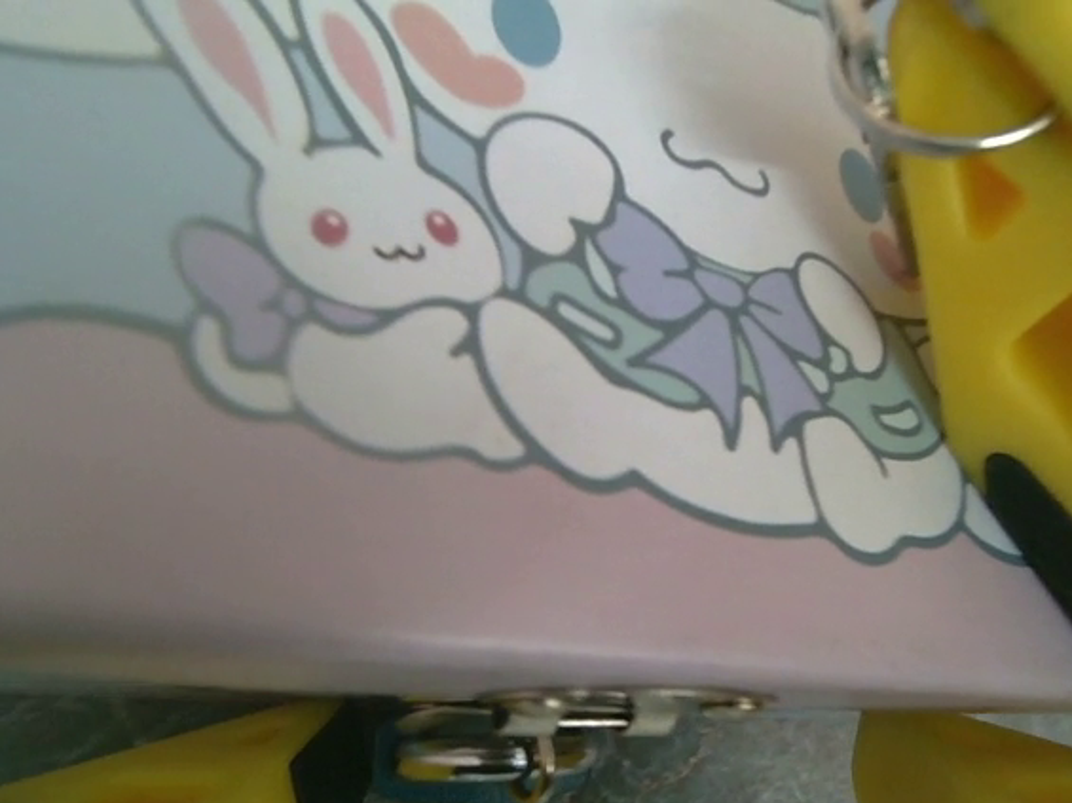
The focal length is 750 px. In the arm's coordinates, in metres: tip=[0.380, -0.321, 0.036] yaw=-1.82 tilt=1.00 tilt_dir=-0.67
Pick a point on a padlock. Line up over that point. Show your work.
Padlock: at (465, 769)
Spot straight below the gripper: (607, 733)
Gap right in the picture ~ -0.020 m
Gap up in the picture ~ -0.005 m
Picture right, in the arm's axes = (cos(yaw), sin(yaw)) = (cos(-1.82), sin(-1.82)) = (-0.247, -0.969)
Picture up, in the arm's axes = (-sin(yaw), cos(yaw)) = (0.969, -0.247)
Move = gap right * picture right + gap up * picture up = -0.020 * (-0.247, -0.969) + (-0.005) * (0.969, -0.247) = (0.000, 0.021) m
Target = tip + move = (0.380, -0.321) + (0.000, 0.021) = (0.380, -0.300) m
Length of the move = sqrt(0.000**2 + 0.021**2) = 0.021 m
Lined up before the move (within 0.02 m)? 0.021 >= 0.02, so no
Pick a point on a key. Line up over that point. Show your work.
Key: at (858, 67)
Spot straight below the gripper: (607, 733)
Gap right in the picture ~ -0.021 m, ignoring height (the point only appears right of the landing spot because of the viewpoint)
Gap up in the picture ~ 0.036 m
Picture right, in the arm's axes = (cos(yaw), sin(yaw)) = (cos(-1.82), sin(-1.82)) = (-0.247, -0.969)
Picture up, in the arm's axes = (-sin(yaw), cos(yaw)) = (0.969, -0.247)
Move = gap right * picture right + gap up * picture up = -0.021 * (-0.247, -0.969) + 0.036 * (0.969, -0.247) = (0.040, 0.011) m
Target = tip + move = (0.380, -0.321) + (0.040, 0.011) = (0.420, -0.310) m
Length of the move = sqrt(0.040**2 + 0.011**2) = 0.041 m
Lined up before the move (within 0.02 m)? 0.041 >= 0.02, so no
